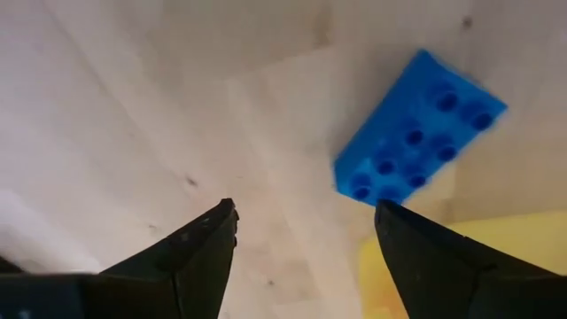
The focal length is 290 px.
| fingertips → the blue block at pixel (416, 133) | 4.8 cm |
